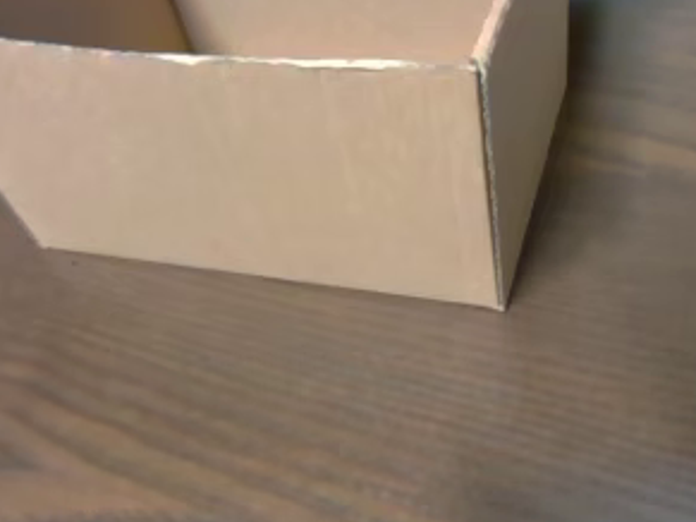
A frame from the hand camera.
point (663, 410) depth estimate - 227 millimetres
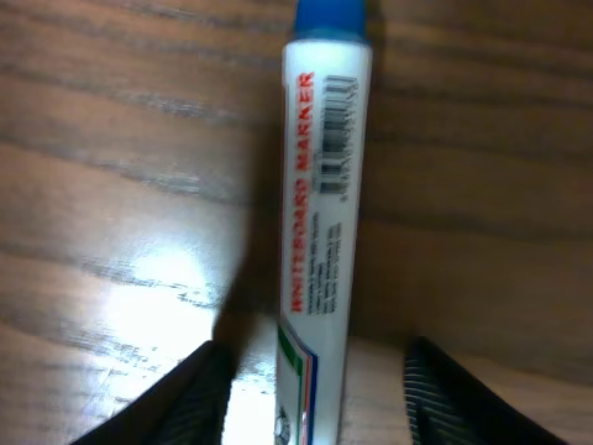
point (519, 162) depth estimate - 85 millimetres
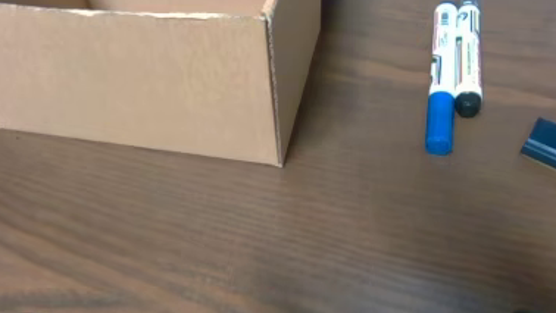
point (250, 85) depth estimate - 231 millimetres
